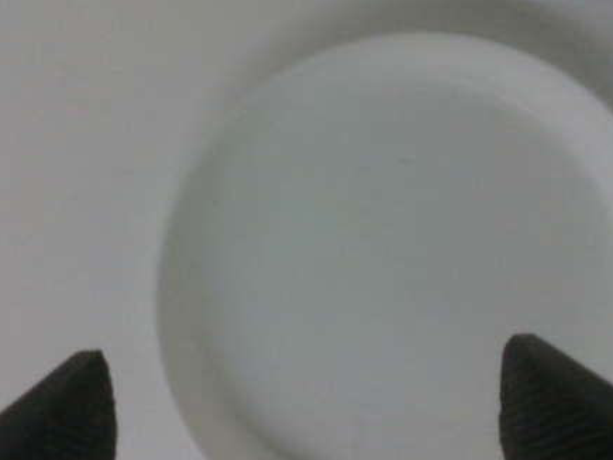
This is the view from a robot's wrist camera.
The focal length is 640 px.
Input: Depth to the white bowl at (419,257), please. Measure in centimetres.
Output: 23.4 cm
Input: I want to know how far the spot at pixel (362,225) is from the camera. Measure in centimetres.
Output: 23.2 cm
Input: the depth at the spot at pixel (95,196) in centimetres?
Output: 22.9 cm
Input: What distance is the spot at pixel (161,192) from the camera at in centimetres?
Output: 22.9 cm
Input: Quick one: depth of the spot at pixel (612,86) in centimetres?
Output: 23.2 cm
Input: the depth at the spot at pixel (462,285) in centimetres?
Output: 23.5 cm
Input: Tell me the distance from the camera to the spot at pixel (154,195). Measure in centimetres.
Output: 22.9 cm
